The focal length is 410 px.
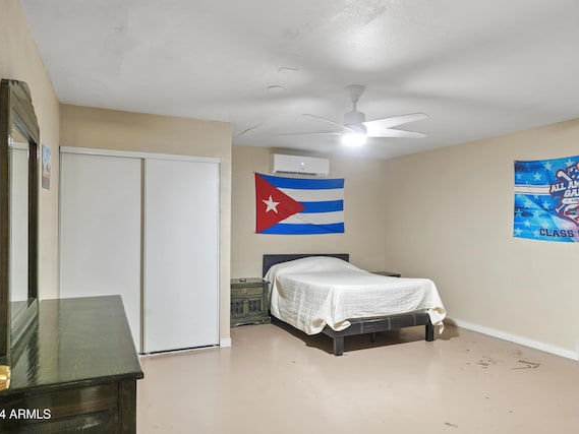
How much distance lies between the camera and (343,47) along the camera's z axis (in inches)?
97.7

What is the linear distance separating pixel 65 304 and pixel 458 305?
15.2 feet

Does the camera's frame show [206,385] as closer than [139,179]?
Yes

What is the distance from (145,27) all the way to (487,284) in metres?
4.55

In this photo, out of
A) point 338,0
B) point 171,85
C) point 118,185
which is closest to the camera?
point 338,0

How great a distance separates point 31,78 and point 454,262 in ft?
16.2

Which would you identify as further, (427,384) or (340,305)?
(340,305)

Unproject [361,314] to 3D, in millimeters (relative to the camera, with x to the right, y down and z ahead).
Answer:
(737, 995, 4169)

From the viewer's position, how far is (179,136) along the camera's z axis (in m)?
4.23

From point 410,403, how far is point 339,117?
2646 mm

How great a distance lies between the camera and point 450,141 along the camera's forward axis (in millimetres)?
5188

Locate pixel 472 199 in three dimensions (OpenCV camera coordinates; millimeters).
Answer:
(2315, -218, 5128)

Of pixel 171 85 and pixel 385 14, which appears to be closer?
pixel 385 14

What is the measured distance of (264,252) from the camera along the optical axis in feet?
19.2

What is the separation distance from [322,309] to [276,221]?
6.51 feet

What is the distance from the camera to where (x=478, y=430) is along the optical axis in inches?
102

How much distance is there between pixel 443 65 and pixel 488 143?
2.60m

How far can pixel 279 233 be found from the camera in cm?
593

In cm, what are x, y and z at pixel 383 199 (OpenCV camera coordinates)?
(154, -28, 672)

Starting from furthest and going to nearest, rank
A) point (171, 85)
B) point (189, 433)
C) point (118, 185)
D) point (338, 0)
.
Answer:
point (118, 185) → point (171, 85) → point (189, 433) → point (338, 0)

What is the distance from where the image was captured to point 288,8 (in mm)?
2044

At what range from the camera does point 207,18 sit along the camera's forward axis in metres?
2.18

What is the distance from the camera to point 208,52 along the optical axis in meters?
2.60
